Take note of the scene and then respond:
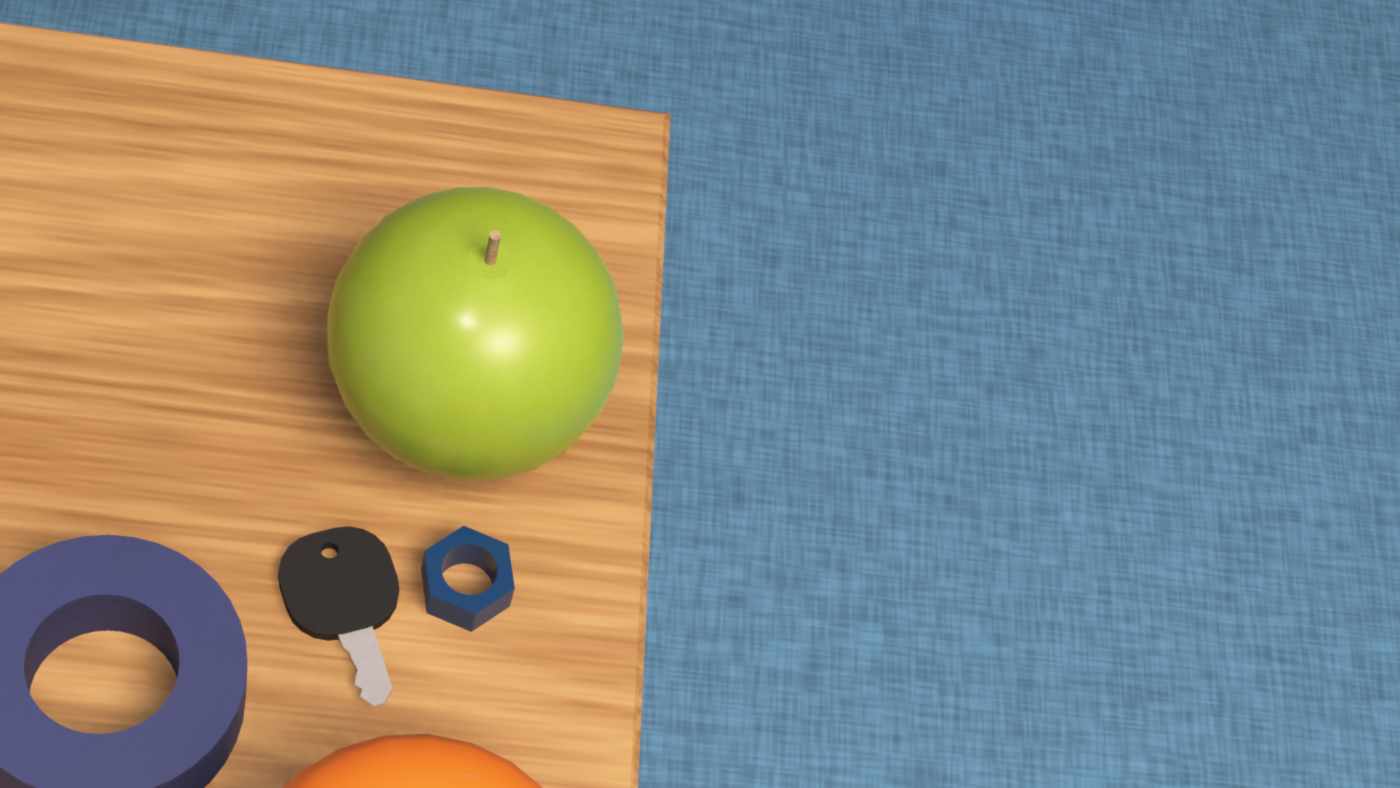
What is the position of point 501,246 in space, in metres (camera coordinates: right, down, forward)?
(-0.043, -0.032, 0.536)

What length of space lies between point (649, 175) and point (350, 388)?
0.397ft

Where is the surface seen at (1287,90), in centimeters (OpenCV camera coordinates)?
(44.8, -23.1, 186.7)

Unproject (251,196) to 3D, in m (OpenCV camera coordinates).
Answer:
(-0.111, -0.049, 0.605)

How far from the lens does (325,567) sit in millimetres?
555

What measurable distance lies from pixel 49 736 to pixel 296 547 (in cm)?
7.4

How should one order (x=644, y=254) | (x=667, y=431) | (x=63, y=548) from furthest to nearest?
(x=667, y=431)
(x=644, y=254)
(x=63, y=548)

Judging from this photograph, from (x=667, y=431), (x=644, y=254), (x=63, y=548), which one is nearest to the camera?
(x=63, y=548)

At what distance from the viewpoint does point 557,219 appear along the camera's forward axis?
0.55 m

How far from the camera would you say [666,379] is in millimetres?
1639

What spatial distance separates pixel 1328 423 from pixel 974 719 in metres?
0.36

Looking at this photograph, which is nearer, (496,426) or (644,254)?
(496,426)

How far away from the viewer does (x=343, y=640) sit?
21.56 inches

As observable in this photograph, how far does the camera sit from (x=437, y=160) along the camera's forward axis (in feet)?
2.03

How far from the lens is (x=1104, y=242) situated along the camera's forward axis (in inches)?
69.40

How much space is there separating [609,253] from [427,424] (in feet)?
0.32

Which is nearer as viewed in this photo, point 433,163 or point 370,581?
point 370,581

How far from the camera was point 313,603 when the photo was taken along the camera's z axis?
55.0 cm

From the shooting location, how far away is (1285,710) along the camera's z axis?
5.245 feet

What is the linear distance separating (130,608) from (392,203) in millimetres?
132

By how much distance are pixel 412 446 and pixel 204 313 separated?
77mm

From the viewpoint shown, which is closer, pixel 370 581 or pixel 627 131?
pixel 370 581

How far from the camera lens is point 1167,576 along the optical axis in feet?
5.36
